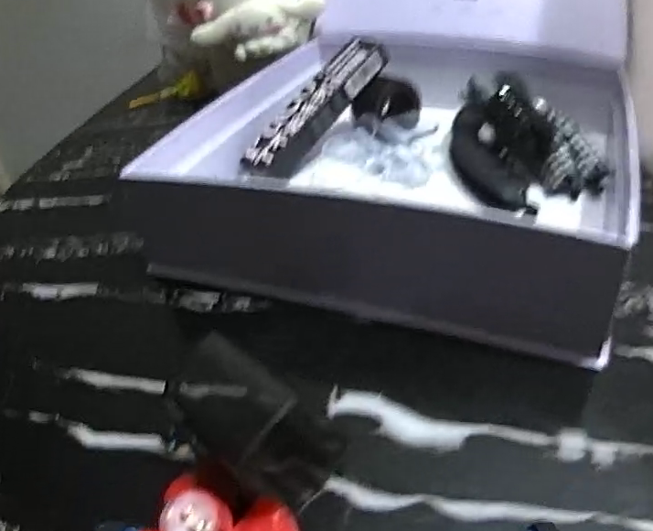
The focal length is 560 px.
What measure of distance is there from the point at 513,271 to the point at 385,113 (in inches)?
7.31

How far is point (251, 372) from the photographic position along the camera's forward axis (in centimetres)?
15.9

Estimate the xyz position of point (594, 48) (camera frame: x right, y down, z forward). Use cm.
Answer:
(17.3, -15.2, 32.7)

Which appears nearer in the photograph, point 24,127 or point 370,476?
point 370,476

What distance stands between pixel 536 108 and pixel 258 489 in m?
0.25

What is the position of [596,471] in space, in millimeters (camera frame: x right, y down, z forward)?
(92, 66, 165)

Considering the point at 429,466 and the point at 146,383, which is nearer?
the point at 429,466

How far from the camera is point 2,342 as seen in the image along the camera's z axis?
0.26 metres

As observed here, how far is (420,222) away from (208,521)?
0.406ft

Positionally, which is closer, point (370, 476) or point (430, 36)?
point (370, 476)

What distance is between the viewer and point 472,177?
0.29 meters

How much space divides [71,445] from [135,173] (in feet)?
0.41

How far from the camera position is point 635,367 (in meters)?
0.20

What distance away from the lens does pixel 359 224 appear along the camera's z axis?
213mm

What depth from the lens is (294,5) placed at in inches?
15.18

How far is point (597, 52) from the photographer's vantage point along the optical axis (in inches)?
12.83

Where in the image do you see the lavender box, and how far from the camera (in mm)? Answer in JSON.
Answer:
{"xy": [389, 262], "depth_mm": 218}

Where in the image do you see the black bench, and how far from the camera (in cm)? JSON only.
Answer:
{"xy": [526, 482], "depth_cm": 16.7}

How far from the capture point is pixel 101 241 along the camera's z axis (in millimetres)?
322
